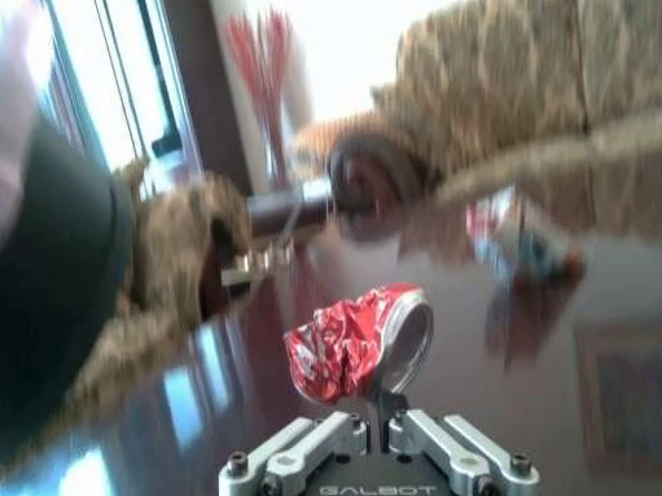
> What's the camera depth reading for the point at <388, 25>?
2.22m
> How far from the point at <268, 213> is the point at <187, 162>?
0.93m
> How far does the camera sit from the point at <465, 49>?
1.79m
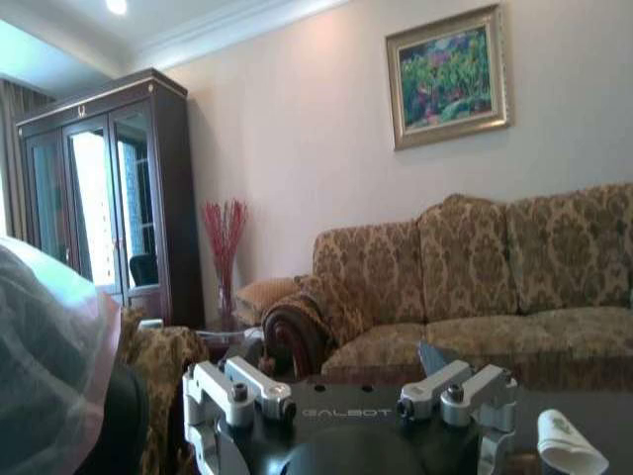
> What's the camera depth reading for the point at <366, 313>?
2.11m
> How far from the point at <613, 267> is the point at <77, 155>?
3.98m
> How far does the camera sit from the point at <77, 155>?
2.82m
